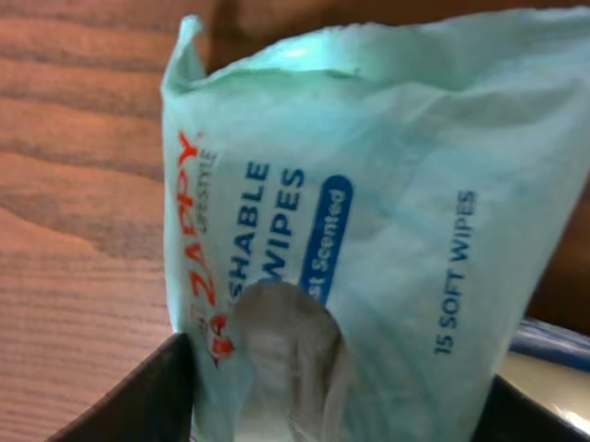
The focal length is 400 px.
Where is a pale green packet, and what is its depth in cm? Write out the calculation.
Location: (380, 152)
Opposite edges: (166, 229), (564, 223)
Size in pixels = √((564 - 166)² + (229 - 223)²) = 398 px
True size ≈ 7.5 cm
Depth = focal length × true size / size in pixels = 400 × 7.5 / 398 = 7.5 cm
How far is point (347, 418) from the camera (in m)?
0.067
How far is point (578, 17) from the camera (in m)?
0.074
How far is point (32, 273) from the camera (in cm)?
11.0
